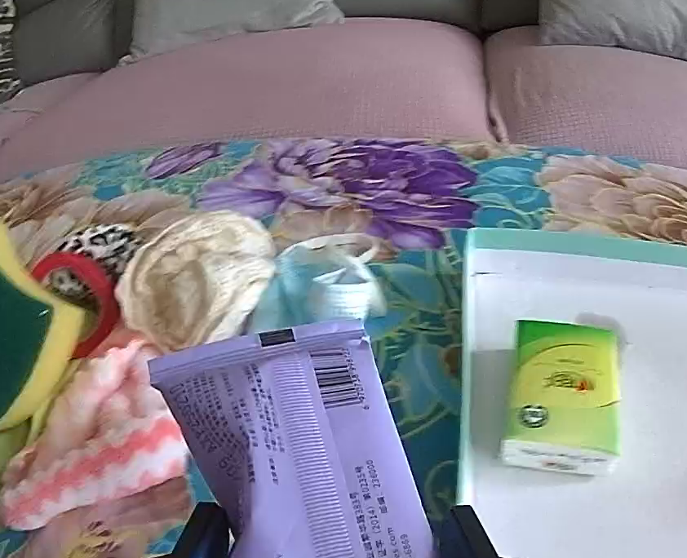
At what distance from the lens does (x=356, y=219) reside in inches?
12.64

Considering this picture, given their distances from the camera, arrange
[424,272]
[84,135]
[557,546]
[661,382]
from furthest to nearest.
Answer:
[84,135], [424,272], [661,382], [557,546]

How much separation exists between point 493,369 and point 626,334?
77 millimetres

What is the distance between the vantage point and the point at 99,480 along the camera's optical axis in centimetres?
17.2

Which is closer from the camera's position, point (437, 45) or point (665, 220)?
point (665, 220)

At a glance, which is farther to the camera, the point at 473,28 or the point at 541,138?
the point at 473,28

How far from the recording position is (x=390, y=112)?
47.7cm

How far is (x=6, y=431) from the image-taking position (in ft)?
0.667

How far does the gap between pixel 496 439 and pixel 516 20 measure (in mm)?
866

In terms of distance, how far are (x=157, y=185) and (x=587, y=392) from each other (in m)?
0.353

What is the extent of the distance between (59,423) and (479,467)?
18.6 centimetres

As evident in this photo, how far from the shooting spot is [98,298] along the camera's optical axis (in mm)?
244

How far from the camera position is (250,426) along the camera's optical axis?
10.7 cm

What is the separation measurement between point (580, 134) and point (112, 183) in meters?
0.434

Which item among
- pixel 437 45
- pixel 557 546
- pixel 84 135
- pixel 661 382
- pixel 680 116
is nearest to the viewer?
pixel 557 546

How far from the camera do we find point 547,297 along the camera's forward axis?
0.249 m

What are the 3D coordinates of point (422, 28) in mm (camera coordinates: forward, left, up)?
(740, -126, 413)

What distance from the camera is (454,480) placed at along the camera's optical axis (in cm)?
18.4

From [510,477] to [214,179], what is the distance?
0.311m

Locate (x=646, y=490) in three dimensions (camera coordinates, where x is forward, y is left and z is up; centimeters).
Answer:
(16.4, -12.5, -7.9)

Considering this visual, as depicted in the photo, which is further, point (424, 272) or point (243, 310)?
point (424, 272)

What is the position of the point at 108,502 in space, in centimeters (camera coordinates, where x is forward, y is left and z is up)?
(19.1, 10.6, -9.6)

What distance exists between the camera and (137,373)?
21.0 centimetres
